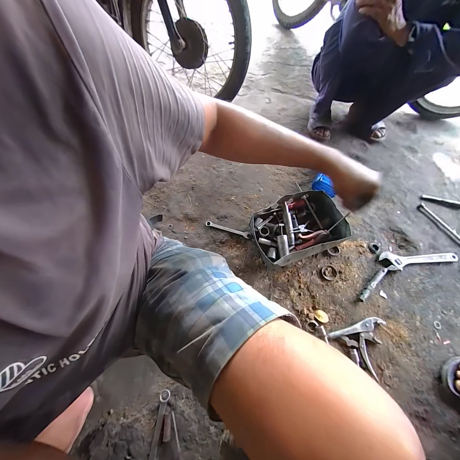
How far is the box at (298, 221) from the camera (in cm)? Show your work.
Edges: (260, 252), (346, 216)
Real size parallel to the image plane ≈ 35.1 cm
Size in pixels = √((346 - 260)² + (252 - 216)²) = 93 px
Focal length ≈ 190 px
Distance from the camera = focal length · real size / size in pixels = 190 · 35.1 / 93 = 71.7 cm
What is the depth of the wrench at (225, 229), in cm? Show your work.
Edges: (205, 223), (250, 236)
Real size parallel to the image plane ≈ 18.5 cm
Size in pixels = √((250 - 205)² + (236 - 223)²) = 47 px
Distance from the camera = focal length · real size / size in pixels = 190 · 18.5 / 47 = 74.8 cm
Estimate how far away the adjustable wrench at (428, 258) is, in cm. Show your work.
Edges: (378, 259), (457, 261)
Real size parallel to the image plane ≈ 29.3 cm
Size in pixels = √((457 - 378)² + (261 - 259)²) = 79 px
Distance from the camera = focal length · real size / size in pixels = 190 · 29.3 / 79 = 70.5 cm
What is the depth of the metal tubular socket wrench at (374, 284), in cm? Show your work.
Edges: (385, 267), (360, 300)
Real size parallel to the image plane ≈ 14.8 cm
Size in pixels = √((385 - 360)² + (300 - 267)²) = 41 px
Distance from the camera = focal length · real size / size in pixels = 190 · 14.8 / 41 = 68.6 cm
